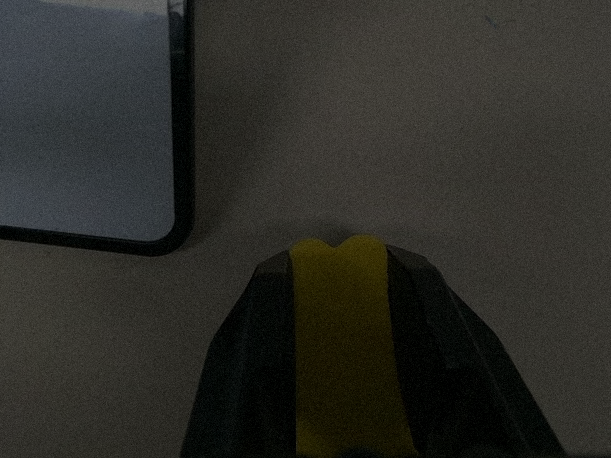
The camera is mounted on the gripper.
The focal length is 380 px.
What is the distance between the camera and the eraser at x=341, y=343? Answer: ~85 mm.
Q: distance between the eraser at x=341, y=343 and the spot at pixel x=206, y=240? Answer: ~50 mm.
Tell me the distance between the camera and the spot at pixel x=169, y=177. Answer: ~96 mm.
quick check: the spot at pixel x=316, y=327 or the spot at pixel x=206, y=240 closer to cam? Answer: The spot at pixel x=316, y=327.
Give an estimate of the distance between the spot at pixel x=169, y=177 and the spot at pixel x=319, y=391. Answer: ~63 mm.
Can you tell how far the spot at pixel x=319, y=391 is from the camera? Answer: ~82 mm.
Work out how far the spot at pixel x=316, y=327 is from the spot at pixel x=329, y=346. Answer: ~5 mm.
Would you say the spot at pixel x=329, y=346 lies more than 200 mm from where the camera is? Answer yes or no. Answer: No.
